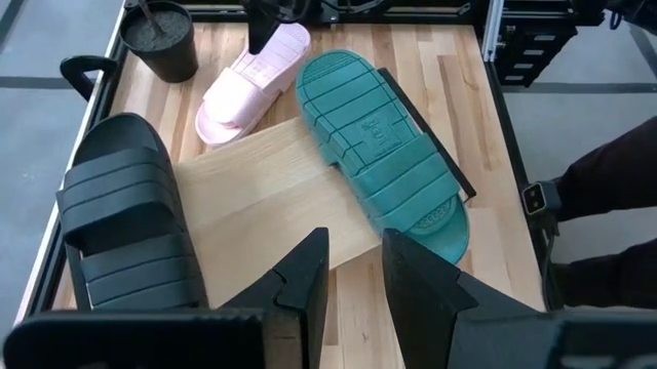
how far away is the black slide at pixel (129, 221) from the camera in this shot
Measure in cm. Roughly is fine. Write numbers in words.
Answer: thirty centimetres
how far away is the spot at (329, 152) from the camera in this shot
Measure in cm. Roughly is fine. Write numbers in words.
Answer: thirty-eight centimetres
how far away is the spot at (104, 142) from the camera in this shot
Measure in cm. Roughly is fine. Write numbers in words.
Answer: thirty-three centimetres
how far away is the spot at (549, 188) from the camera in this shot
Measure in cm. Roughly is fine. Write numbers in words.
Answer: fifty-one centimetres
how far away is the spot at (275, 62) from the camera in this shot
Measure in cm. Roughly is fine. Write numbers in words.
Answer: fifty-seven centimetres
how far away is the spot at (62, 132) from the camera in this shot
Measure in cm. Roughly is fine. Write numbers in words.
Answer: one hundred fifty-eight centimetres
